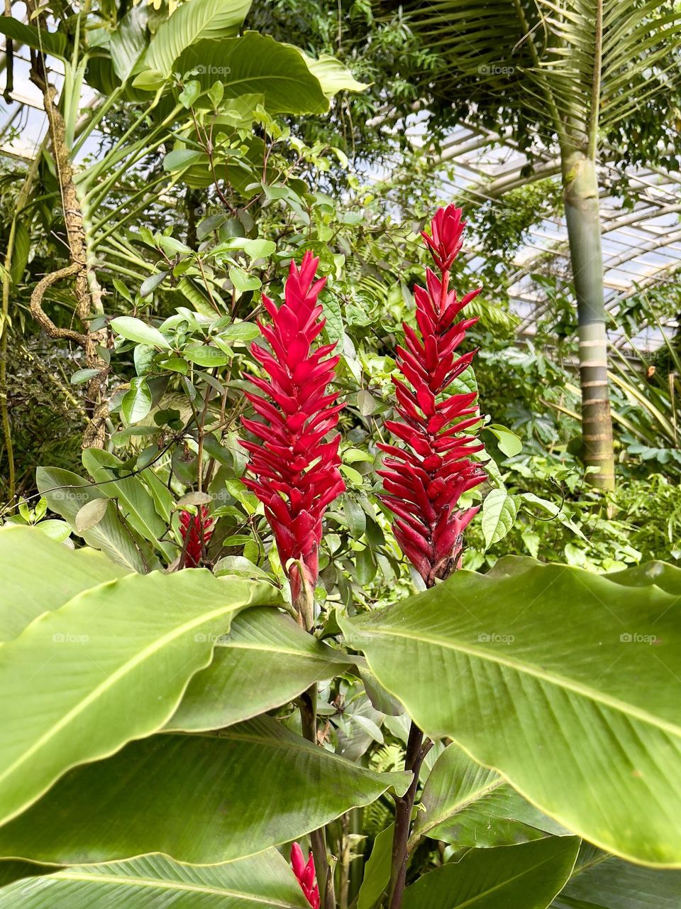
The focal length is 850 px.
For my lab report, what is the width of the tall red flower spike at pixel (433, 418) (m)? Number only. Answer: 0.080
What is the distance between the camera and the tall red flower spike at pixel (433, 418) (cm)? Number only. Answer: 74.8
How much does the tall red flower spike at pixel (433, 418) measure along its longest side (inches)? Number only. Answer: 13.2
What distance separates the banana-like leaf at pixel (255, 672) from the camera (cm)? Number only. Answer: 64.0
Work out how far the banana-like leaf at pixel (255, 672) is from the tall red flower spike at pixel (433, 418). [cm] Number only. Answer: 26.5
